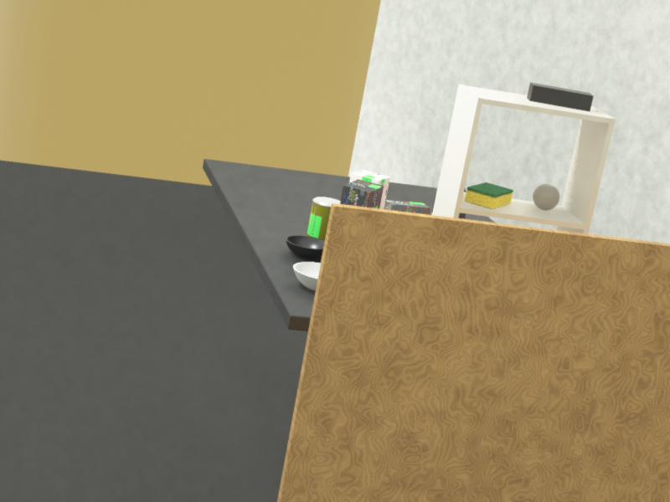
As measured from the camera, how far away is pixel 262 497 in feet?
12.504

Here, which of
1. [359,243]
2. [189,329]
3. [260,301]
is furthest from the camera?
[260,301]

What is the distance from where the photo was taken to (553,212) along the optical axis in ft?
9.104

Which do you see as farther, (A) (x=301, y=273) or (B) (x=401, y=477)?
(A) (x=301, y=273)

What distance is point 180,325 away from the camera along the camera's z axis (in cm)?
510.6

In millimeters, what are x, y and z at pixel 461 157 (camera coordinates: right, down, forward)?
(255, -189, 2658)

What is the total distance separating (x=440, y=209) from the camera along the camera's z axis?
2.759 meters

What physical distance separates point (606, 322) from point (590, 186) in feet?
1.177

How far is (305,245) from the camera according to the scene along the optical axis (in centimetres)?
302.0

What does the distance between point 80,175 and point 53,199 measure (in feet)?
1.973

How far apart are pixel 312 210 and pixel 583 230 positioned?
0.660m

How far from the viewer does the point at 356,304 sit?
2351 mm

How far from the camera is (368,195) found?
294.6 centimetres

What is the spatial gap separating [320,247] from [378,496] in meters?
0.723

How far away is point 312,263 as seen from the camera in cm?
280.6

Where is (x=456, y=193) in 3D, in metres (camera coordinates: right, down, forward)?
(0.246, -0.116, 2.655)

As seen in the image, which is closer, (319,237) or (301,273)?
(301,273)
